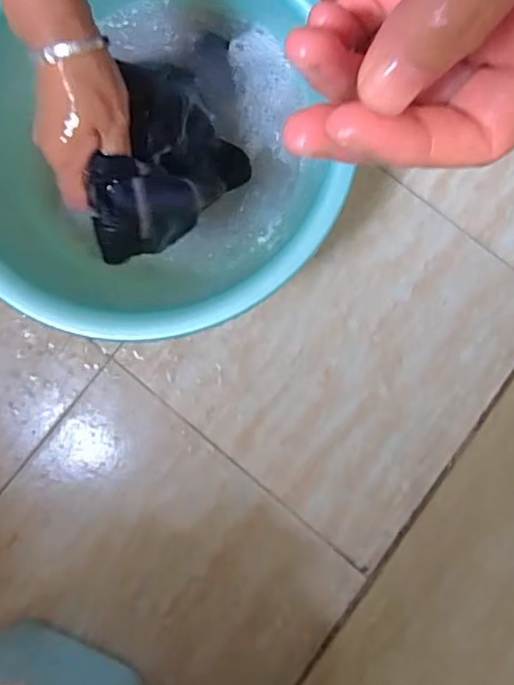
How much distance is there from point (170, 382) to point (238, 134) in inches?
9.44

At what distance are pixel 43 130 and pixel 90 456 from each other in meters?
0.322

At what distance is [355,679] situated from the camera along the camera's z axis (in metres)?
0.540

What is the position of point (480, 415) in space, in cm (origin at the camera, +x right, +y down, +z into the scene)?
(20.5, 5.8, 58.8)

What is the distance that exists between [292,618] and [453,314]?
29.7cm

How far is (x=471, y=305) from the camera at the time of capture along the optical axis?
1.924 feet

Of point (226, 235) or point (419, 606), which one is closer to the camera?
point (419, 606)

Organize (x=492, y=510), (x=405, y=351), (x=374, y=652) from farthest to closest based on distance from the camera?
(x=405, y=351), (x=374, y=652), (x=492, y=510)

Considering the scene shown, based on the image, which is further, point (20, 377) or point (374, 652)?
point (20, 377)

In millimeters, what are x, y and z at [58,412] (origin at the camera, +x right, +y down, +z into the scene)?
(-181, 52, 617)

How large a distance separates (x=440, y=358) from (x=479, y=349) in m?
0.038

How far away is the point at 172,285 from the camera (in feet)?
1.867

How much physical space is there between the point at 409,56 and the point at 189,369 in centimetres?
49.6

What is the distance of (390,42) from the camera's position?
12.6 cm

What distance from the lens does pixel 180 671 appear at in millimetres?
617

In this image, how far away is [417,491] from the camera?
59.8cm

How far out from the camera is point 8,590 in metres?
0.626

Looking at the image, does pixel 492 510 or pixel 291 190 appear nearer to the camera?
pixel 492 510

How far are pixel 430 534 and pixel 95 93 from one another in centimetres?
43.7

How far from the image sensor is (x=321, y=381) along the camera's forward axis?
0.597m

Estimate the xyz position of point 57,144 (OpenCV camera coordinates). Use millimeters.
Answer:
(-133, -133, 394)

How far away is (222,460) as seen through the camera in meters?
0.607

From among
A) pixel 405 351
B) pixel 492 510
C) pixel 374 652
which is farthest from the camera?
pixel 405 351
